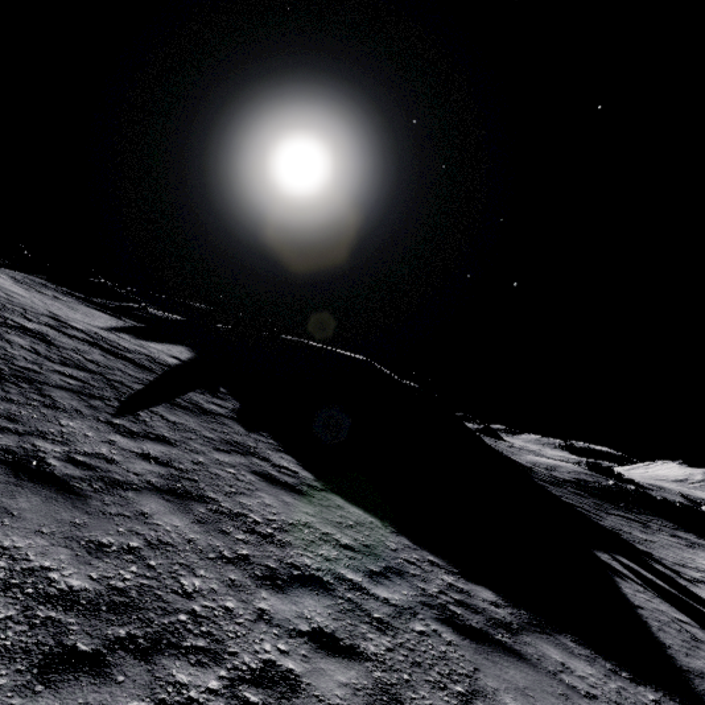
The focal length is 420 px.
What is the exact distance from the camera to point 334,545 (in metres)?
6.36

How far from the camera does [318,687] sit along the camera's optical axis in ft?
11.5

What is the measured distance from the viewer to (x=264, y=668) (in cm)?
344

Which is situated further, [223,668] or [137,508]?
[137,508]

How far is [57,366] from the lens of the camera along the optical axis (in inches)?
374

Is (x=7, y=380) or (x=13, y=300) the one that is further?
(x=13, y=300)

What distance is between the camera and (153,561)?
417cm

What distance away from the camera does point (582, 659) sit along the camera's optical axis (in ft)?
19.9

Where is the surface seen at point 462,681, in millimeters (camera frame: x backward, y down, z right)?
(-4406, 3495, 1146)

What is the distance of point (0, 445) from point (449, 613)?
6.37 metres

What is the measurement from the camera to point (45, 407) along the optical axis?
688 centimetres

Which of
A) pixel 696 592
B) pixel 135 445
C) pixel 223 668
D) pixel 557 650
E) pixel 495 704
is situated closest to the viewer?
pixel 223 668

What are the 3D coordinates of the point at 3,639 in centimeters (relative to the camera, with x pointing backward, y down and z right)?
(-269, 199, -242)

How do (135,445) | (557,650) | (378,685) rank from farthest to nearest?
(135,445), (557,650), (378,685)

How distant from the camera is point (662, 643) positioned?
26.4 ft

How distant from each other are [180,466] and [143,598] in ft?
11.1

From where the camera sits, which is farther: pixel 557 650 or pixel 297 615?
pixel 557 650

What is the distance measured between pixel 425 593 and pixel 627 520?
28076 mm

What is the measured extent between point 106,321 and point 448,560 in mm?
19595

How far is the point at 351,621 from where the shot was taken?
15.2 feet

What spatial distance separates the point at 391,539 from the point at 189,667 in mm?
4997

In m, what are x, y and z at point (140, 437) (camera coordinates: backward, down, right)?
(-7.35, 1.57, -3.86)

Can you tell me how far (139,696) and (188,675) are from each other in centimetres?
40
